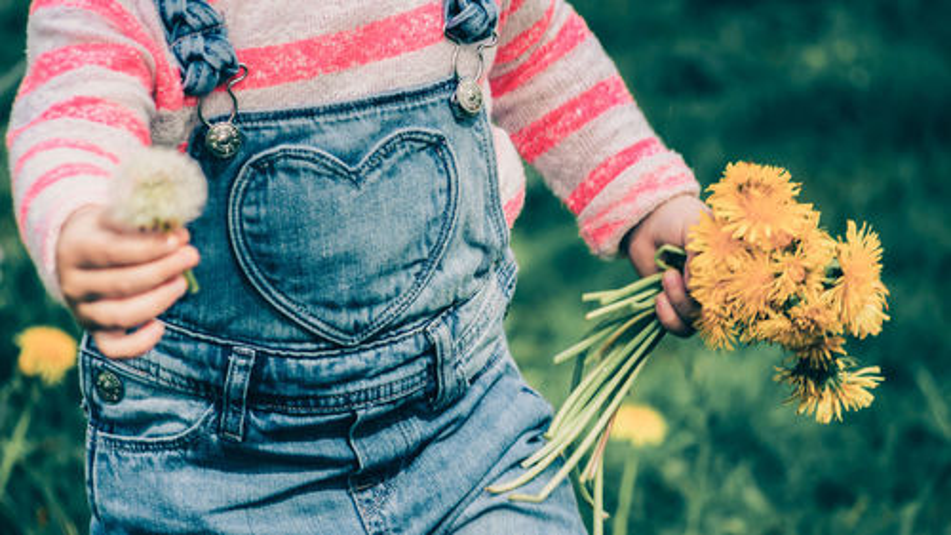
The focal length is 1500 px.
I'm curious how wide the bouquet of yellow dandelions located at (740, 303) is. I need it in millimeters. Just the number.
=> 110
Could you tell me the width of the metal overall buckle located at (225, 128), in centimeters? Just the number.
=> 2.0
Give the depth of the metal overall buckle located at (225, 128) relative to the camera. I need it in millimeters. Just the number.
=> 699
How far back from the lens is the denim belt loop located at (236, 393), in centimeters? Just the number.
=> 72.3
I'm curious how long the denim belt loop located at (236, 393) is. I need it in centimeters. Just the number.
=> 4.5
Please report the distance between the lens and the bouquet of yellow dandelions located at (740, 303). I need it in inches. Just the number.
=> 28.2
